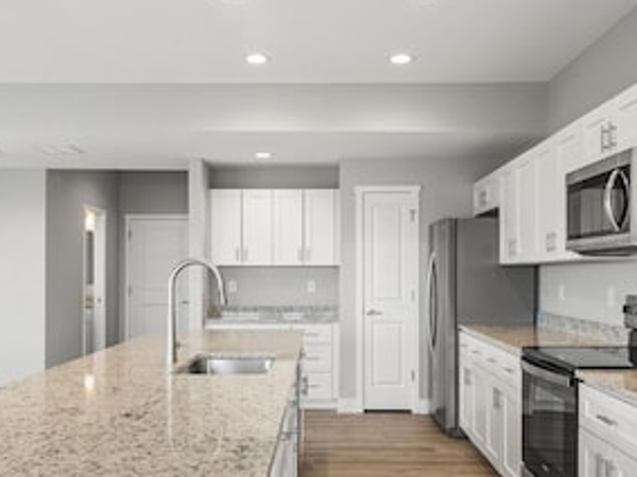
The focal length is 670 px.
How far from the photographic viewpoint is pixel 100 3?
3.42 metres

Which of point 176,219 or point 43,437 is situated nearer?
point 43,437

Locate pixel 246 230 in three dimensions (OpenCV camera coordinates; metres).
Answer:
(-0.71, -0.06, 6.53)

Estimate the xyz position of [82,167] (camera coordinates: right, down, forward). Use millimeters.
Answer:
(-2301, -676, 6488)

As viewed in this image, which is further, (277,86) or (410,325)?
(410,325)

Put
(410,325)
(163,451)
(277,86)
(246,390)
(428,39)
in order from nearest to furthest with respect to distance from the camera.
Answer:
(163,451) → (246,390) → (428,39) → (277,86) → (410,325)

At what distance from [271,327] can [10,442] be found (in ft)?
15.1

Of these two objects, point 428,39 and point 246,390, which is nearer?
point 246,390

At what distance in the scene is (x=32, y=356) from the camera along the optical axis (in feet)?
21.7

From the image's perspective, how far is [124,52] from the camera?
4184 millimetres

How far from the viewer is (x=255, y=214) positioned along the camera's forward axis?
652cm

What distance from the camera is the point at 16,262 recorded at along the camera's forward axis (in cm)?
668

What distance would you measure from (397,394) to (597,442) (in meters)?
3.64

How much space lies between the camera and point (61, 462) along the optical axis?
1341 millimetres

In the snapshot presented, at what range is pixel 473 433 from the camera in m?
4.57

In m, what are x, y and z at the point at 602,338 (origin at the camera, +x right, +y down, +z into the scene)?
(1.62, 0.58, 3.80)

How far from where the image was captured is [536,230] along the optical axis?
13.4ft

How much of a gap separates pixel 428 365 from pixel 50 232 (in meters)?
3.99

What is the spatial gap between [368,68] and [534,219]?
4.82ft

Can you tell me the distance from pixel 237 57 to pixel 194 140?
111 centimetres

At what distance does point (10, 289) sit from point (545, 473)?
5.55 metres

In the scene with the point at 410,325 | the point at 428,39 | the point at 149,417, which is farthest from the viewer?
the point at 410,325

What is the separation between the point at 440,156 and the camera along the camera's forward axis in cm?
596
